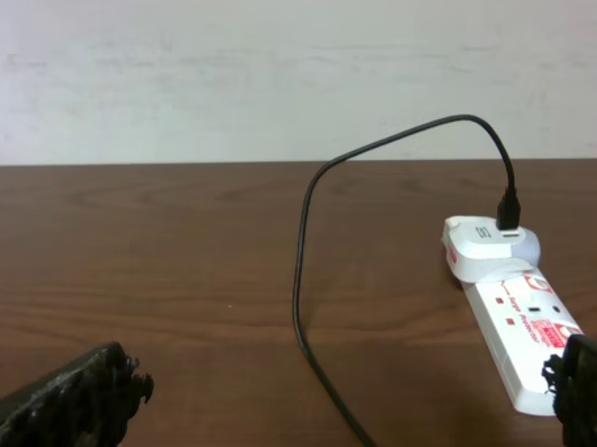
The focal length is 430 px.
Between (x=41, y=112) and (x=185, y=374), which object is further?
(x=41, y=112)

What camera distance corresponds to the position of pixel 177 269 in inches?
16.13

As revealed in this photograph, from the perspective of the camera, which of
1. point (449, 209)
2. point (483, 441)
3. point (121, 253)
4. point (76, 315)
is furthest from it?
point (449, 209)

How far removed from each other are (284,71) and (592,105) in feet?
1.400

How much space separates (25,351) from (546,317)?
38.4 centimetres

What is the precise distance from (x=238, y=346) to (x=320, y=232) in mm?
171

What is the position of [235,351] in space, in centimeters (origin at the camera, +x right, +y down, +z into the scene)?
(-4.5, 9.4, 31.6)

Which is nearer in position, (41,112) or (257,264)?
(257,264)

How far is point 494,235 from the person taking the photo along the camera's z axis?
1.092ft

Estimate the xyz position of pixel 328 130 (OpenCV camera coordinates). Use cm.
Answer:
(4.4, -13.1, 59.7)

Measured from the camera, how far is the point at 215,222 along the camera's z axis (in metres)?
0.481

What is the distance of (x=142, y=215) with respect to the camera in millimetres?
507

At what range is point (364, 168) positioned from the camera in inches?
23.28

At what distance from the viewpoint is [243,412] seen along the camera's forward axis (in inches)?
10.68

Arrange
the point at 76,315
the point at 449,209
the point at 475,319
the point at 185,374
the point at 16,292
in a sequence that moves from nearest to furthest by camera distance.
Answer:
1. the point at 185,374
2. the point at 475,319
3. the point at 76,315
4. the point at 16,292
5. the point at 449,209

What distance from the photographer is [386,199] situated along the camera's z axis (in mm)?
506

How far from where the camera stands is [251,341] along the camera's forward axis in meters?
0.324

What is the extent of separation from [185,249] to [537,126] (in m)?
0.498

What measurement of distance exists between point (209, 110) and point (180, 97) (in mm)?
40

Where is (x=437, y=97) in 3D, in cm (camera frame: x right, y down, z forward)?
(19.0, -17.1, 56.4)

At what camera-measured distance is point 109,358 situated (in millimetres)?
93

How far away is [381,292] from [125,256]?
10.00 inches

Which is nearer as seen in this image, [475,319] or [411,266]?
[475,319]
